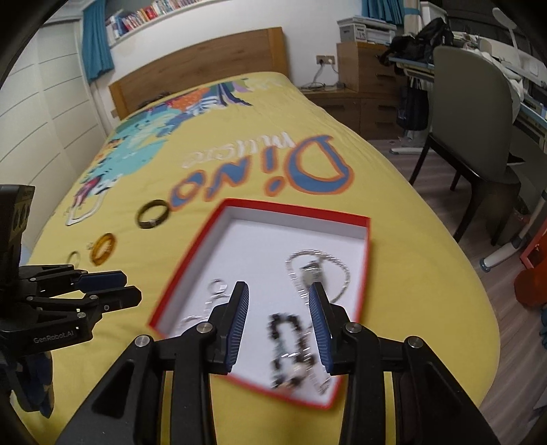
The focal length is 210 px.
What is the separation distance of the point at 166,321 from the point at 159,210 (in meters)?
0.239

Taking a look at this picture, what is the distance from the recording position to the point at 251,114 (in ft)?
2.369

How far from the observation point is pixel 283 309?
0.217m

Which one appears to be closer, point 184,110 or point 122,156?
point 122,156

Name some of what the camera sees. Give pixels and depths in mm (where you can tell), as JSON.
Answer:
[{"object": "dark bead bracelet", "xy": [291, 339]}, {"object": "wooden headboard", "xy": [198, 74], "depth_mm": 1246}, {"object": "red-rimmed white box", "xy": [364, 246]}, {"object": "dark bangle", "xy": [153, 214]}, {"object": "amber bangle", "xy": [103, 248]}, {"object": "grey chair", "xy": [475, 137]}]

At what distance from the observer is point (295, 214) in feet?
0.879

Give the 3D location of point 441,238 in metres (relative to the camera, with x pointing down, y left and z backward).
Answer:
(0.007, -0.245, -0.248)

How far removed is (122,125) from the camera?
3.645 feet

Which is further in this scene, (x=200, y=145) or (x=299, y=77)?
(x=299, y=77)

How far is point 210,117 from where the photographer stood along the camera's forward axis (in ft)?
2.539

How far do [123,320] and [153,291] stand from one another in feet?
0.224

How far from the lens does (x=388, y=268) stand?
0.741 feet

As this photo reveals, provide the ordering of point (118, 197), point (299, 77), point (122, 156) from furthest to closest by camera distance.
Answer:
point (299, 77) > point (122, 156) > point (118, 197)

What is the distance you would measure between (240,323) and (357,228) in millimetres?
197

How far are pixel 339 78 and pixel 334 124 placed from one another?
1387mm

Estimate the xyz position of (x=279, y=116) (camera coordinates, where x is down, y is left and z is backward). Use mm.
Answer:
(-405, -2, -650)

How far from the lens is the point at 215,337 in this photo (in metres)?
0.073

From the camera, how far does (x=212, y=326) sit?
2.97 inches
